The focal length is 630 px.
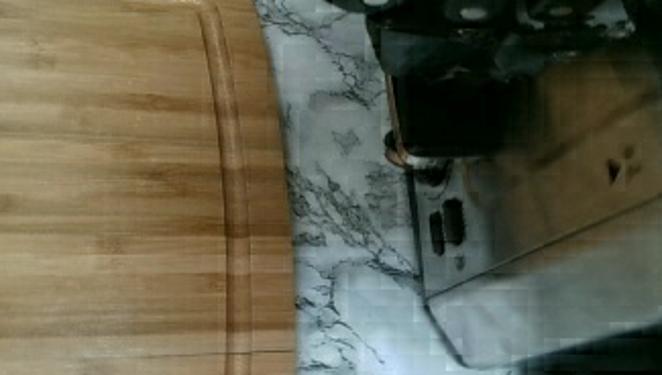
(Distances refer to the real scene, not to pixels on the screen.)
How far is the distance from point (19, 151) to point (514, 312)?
0.185 metres

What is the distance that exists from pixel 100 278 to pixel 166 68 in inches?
3.52

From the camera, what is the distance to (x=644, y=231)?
13.5 centimetres

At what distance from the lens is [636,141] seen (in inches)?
5.29

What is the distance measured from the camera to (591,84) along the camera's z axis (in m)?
0.147

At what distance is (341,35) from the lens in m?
0.305

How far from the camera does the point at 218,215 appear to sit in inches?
9.61

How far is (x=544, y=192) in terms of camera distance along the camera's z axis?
0.164 meters

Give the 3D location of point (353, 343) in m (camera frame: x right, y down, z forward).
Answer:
(0.009, 0.064, 0.256)

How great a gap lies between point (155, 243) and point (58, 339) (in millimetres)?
46

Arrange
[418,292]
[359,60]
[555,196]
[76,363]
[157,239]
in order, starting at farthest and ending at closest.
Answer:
[359,60] > [418,292] > [157,239] > [76,363] > [555,196]

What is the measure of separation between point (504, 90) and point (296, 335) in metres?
0.129

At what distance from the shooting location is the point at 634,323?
5.89 inches

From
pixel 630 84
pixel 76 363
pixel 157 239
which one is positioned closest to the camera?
pixel 630 84

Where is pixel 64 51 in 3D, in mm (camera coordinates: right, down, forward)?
(-106, -54, 253)

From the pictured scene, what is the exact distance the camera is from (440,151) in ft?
0.612

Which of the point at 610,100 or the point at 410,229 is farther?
the point at 410,229

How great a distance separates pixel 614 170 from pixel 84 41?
20.7 cm

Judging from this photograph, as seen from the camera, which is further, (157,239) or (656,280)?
(157,239)

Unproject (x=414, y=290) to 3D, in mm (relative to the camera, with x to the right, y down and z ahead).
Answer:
(36, 44, 269)

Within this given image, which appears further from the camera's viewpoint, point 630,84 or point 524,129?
point 524,129

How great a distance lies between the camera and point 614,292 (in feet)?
0.492

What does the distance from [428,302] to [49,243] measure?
0.141 metres
